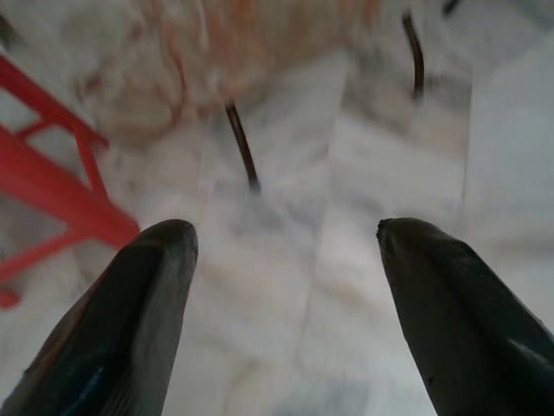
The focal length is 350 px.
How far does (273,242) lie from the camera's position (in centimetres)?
76.2

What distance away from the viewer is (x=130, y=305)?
6.0 centimetres

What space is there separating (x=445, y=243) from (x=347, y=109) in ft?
2.802

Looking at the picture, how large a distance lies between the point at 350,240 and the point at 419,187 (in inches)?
8.14

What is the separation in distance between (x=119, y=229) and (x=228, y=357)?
35.0 cm

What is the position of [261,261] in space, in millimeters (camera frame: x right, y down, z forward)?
(-33, 122, 747)

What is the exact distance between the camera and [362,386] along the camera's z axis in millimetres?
631

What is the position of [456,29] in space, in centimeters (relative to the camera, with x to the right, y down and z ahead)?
(49.2, -47.8, 95.0)

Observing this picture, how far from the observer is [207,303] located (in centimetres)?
72.2

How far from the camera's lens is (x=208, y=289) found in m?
0.735

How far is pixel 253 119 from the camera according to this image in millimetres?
894

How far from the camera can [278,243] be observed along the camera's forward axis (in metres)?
0.760

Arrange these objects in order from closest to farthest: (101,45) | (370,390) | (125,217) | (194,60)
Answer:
(101,45) → (194,60) → (370,390) → (125,217)

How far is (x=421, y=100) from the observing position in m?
0.874

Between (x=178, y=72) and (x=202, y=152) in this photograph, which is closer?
(x=178, y=72)

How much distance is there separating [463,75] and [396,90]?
0.178m

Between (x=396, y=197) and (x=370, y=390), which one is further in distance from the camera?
(x=396, y=197)

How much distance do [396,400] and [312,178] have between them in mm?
472

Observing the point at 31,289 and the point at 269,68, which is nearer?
the point at 269,68

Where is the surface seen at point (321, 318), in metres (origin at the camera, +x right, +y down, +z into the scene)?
(0.088, 0.225, 0.687)

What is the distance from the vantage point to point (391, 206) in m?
0.776

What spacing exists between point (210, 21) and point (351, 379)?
63.9 centimetres

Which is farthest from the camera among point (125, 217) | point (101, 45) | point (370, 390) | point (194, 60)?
point (125, 217)
